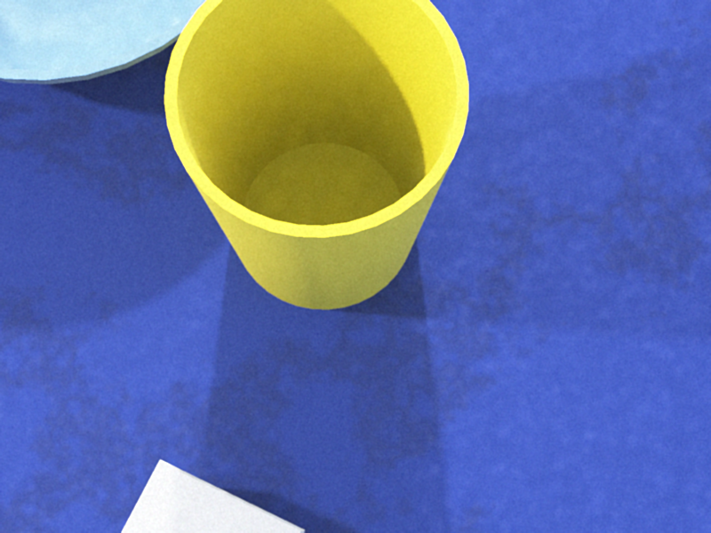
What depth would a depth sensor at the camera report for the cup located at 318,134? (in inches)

26.0 inches.

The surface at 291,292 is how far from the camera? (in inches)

24.9 inches.

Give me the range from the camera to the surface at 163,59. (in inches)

26.7 inches.

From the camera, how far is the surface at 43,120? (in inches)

26.5 inches.

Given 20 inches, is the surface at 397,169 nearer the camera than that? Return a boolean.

False

